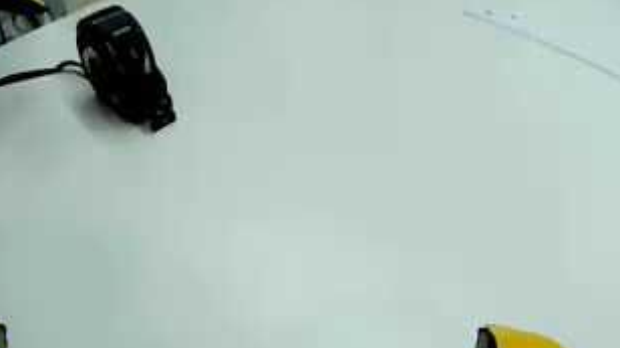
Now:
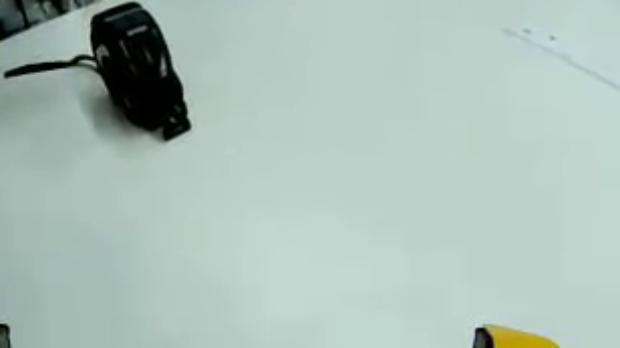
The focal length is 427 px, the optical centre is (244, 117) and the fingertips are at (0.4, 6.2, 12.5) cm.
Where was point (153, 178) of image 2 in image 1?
[144, 176]
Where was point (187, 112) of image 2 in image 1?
[172, 104]
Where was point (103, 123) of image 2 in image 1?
[93, 122]
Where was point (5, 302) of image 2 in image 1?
[3, 302]
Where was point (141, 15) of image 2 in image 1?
[124, 16]
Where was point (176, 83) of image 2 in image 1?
[159, 77]
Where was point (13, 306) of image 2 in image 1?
[12, 307]
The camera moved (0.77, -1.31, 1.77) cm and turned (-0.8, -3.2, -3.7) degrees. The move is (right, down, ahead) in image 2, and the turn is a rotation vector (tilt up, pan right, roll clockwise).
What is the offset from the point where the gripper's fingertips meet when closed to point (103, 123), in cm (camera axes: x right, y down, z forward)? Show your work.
Match in image 1: (93, 122)
Lens distortion: small
Corrected for the turn = (93, 122) rotated by (0.8, 3.2, 3.7) degrees = (119, 107)
Parallax in x = 119 - 103 = 16 px
Pixels from centre = 119 - 244 = -125 px
Depth = (focal length * move right - pixels from centre * move ahead) / parallax = (427 * 0.77 - (-125) * 1.77) / 16 = (328.79 - (-221.25)) / 16 = 550.04 / 16 = 34.4 cm
Right of the camera: about -11.8 cm
Down from the camera: about 0.5 cm
From the fingertips = (right, down, depth) - fingertips = (-11.8, 0.5, 34.4) - (0.4, 6.2, 12.5) = (-12.2, -5.7, 21.9) cm
If I closed now, would that point be between the fingertips? no
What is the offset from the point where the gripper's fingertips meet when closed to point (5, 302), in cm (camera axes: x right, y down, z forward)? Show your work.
Match in image 1: (3, 302)
Lens distortion: too large to triangulate
Depth by eye: about 20.0 cm
Right of the camera: about -13.7 cm
Down from the camera: about 10.6 cm
From the fingertips = (right, down, depth) - fingertips = (-13.7, 10.6, 20.0) - (0.4, 6.2, 12.5) = (-14.1, 4.4, 7.5) cm
If I closed now, would that point be between the fingertips? no
